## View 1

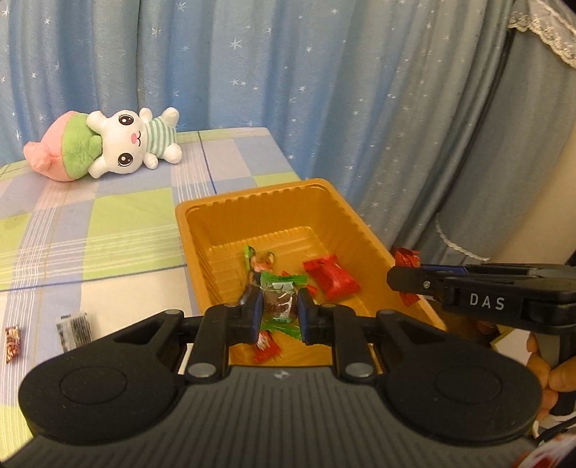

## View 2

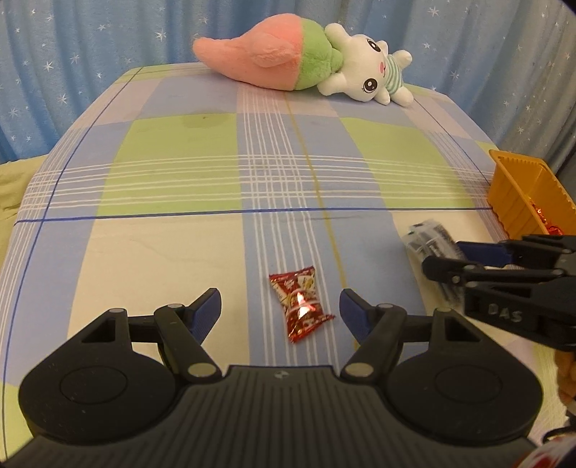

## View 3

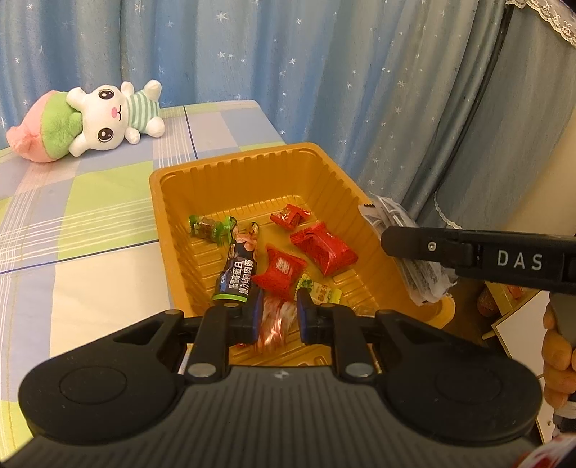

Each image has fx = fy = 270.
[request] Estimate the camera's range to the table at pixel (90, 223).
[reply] 11.6 inches, roughly.
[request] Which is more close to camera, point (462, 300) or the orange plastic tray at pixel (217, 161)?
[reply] The orange plastic tray at pixel (217, 161) sits closer.
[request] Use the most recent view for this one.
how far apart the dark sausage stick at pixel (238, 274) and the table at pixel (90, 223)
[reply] roughly 8.8 inches
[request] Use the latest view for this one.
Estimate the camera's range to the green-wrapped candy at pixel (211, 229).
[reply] Estimated at 11.4 inches.
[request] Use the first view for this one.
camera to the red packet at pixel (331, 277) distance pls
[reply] 12.1 inches from the camera.
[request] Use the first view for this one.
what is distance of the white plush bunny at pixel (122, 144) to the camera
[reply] Close to 16.1 inches.
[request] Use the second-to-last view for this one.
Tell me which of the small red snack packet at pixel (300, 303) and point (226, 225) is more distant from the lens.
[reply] That's point (226, 225).
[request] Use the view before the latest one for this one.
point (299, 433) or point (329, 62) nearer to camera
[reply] The nearer one is point (299, 433).
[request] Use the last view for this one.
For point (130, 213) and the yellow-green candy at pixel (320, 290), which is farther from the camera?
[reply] Point (130, 213) is farther.
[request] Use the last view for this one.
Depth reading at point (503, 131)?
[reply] Its depth is about 26.4 inches.
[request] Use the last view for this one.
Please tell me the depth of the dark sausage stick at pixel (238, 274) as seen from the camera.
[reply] About 9.9 inches from the camera.
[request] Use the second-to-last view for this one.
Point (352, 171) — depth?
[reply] About 11.6 inches from the camera.
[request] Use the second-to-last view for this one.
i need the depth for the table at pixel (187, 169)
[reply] 10.6 inches or so.
